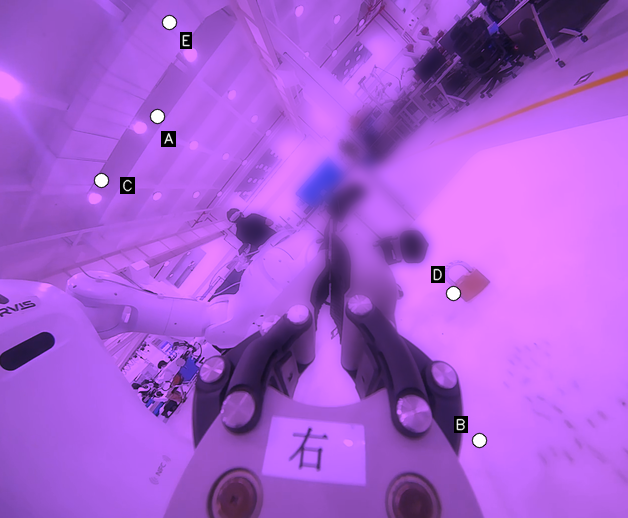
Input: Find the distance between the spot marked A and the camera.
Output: It's 336cm away.
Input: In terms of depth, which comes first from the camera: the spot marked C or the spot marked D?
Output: The spot marked D, it seems.
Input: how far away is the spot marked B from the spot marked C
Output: Estimated: 486cm.
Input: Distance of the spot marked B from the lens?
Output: It's roughly 22cm from the lens.
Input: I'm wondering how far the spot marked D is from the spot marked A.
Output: Looks like 453cm.
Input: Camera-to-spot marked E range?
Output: Maybe 239cm.
